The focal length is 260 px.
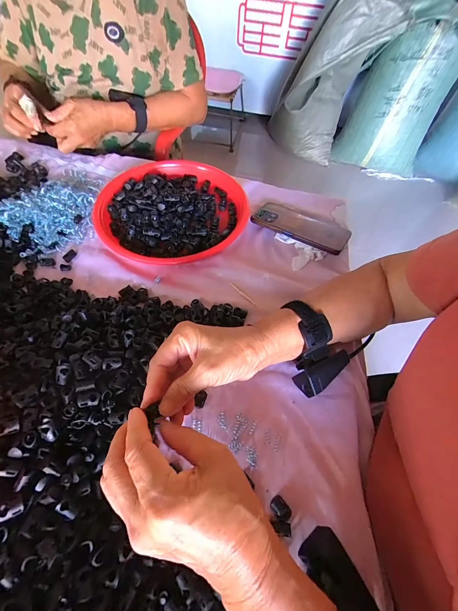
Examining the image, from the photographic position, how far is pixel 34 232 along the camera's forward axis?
0.414 metres

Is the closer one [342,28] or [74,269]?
[74,269]

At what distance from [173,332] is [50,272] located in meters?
0.267

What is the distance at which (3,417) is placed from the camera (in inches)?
9.49

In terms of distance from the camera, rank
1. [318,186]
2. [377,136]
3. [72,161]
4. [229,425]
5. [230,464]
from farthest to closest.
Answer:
1. [318,186]
2. [377,136]
3. [72,161]
4. [229,425]
5. [230,464]

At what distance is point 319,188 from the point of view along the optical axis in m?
1.595

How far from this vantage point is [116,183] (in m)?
0.476

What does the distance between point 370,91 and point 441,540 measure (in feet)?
5.305

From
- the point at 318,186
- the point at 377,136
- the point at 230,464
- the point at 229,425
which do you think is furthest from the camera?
the point at 318,186

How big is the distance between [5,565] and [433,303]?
444mm

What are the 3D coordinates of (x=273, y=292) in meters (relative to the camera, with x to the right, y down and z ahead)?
(0.067, -0.019, 0.391)

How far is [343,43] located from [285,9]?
1.563 feet

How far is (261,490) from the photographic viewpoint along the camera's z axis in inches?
10.63

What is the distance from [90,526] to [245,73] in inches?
78.83

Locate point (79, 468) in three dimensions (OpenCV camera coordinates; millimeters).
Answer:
(-140, 152, 244)

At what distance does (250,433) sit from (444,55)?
1602 mm

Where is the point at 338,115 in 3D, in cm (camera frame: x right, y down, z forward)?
(57.7, -100.3, 138.2)

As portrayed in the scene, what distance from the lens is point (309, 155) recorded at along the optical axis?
1.476 metres

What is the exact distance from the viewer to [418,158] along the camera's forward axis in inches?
52.85

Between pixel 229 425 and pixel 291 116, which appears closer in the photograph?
pixel 229 425

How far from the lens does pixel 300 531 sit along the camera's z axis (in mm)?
255

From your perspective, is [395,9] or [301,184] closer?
[395,9]

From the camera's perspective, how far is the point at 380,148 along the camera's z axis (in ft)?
4.346
